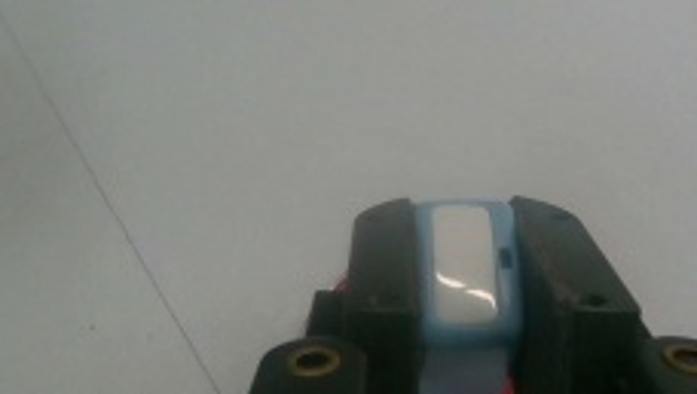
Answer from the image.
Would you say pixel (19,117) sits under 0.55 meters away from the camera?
Yes.
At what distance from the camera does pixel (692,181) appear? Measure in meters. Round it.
0.19 meters.
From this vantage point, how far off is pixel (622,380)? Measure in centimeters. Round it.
7 centimeters.
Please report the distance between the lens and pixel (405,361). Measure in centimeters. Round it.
8 centimeters.
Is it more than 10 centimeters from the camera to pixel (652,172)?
Yes.
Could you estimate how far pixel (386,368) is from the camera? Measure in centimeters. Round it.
8 centimeters.
